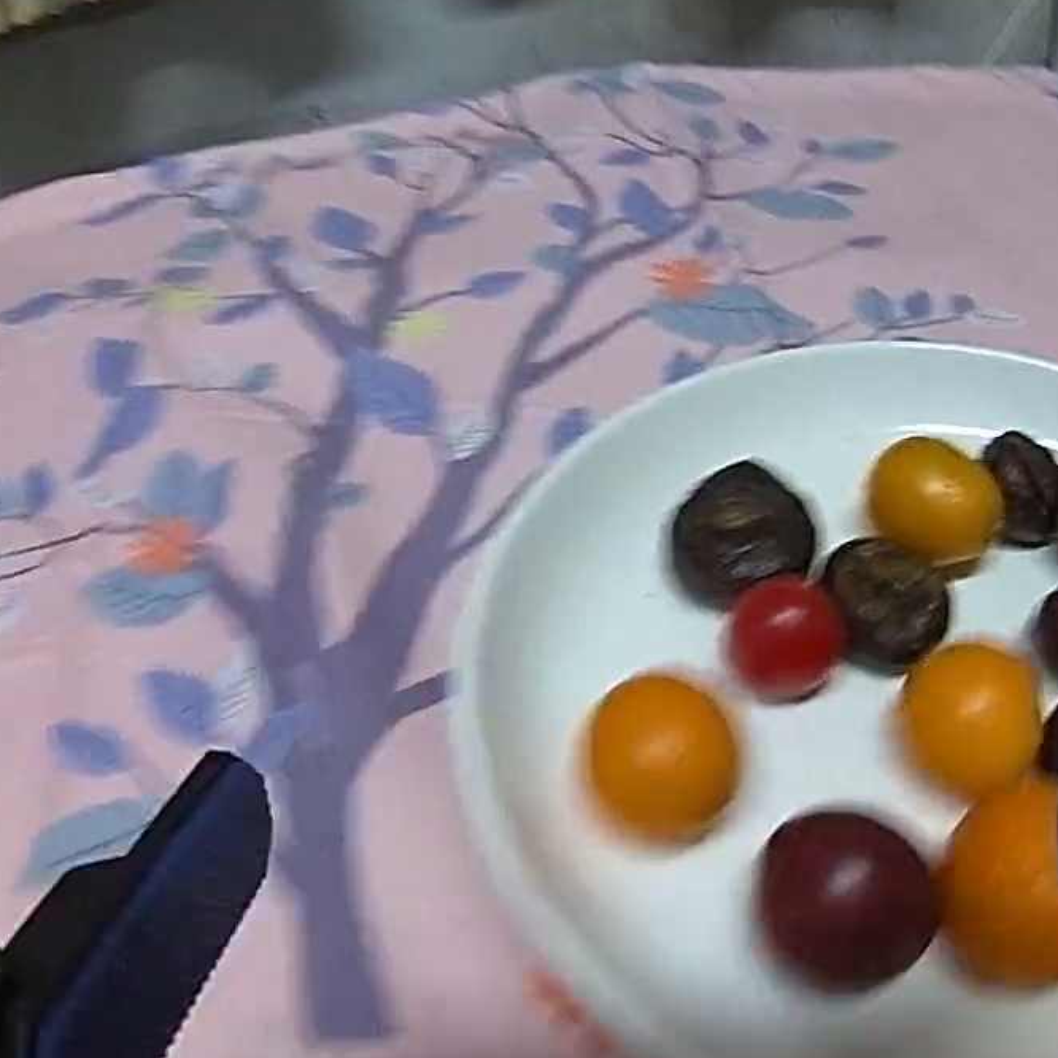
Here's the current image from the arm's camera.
Input: What's the depth to the red tomato?
(A) 0.053 m
(B) 0.025 m
(C) 0.112 m
(D) 0.234 m
Output: (D) 0.234 m
Input: open gripper how much for the red tomato?
Output: 0.030 m
Input: I'd like the distance from the camera to the dark cherry at (x=847, y=899).
(A) 0.301 m
(B) 0.098 m
(C) 0.172 m
Output: (C) 0.172 m
Input: What's the length of the vector from the dark cherry at (x=847, y=899) to the red tomato at (x=785, y=626)?
(A) 0.338 m
(B) 0.036 m
(C) 0.076 m
(D) 0.161 m
Output: (C) 0.076 m
